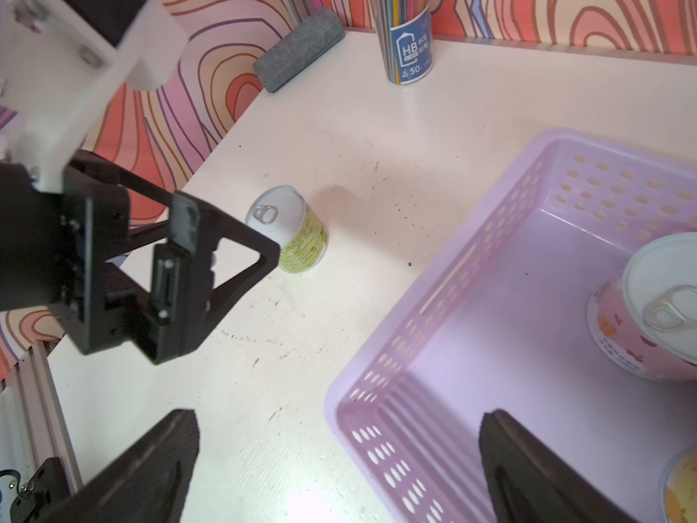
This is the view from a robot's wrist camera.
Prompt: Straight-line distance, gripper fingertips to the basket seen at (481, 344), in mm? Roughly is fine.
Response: 198 mm

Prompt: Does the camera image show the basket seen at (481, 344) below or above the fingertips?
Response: above

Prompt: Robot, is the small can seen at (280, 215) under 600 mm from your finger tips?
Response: yes

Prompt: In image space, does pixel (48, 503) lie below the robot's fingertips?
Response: yes

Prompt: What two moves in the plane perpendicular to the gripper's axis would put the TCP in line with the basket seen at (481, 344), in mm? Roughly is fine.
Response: 118 mm to the right, 85 mm down

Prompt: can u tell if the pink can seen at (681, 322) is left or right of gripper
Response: right

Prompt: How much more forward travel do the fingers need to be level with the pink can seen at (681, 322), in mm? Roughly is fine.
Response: 73 mm

